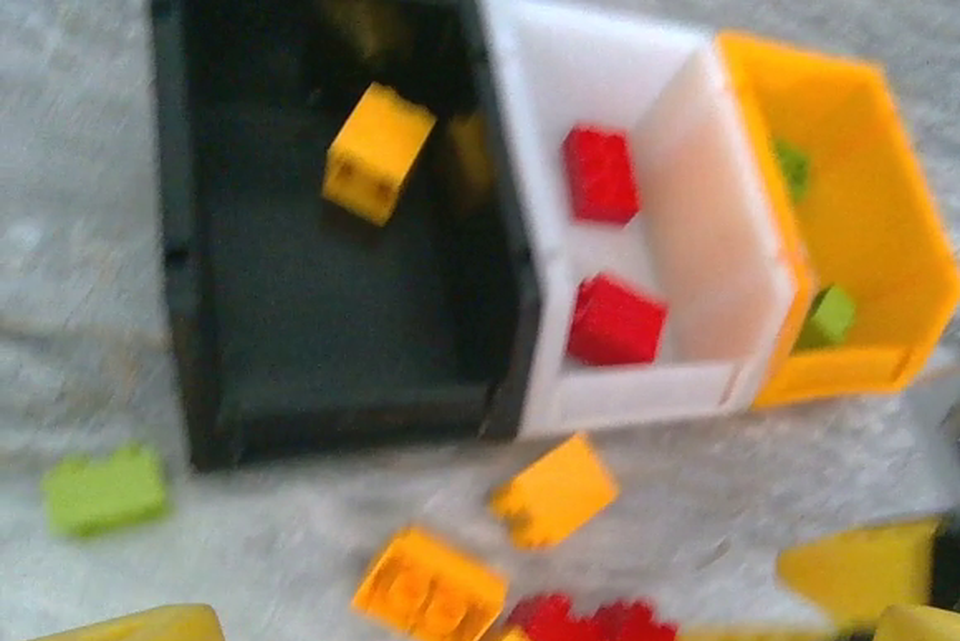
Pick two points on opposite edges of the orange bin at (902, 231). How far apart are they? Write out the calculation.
Physical span ≈ 18.2 cm
Opposite edges: (830, 57), (863, 393)
Span in the image = sqrt((863 - 830)^2 + (393 - 57)^2) = 338 px
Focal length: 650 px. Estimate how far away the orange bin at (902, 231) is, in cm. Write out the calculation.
Distance = focal length * physical span / span in the image = 650 * 18.2 / 338 = 35.0 cm
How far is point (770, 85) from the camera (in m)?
0.344
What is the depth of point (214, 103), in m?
0.280
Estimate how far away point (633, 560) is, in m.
0.304
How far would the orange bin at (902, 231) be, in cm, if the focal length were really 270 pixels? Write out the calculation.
Distance = focal length * physical span / span in the image = 270 * 18.2 / 338 = 14.5 cm
